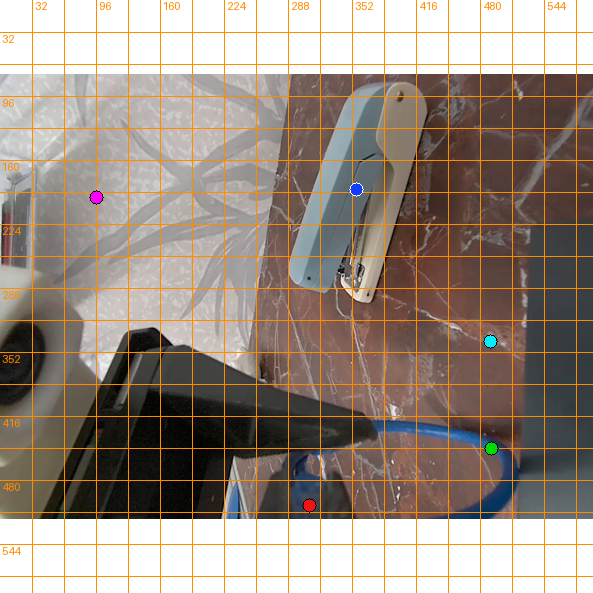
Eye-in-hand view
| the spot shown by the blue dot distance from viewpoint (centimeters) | 26 |
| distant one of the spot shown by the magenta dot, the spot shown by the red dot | spot shown by the magenta dot |
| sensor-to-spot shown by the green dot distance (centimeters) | 19 |
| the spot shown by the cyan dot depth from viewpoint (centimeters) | 20 |
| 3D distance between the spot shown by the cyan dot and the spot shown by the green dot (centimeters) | 5 |
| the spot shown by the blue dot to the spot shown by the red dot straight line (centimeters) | 21 |
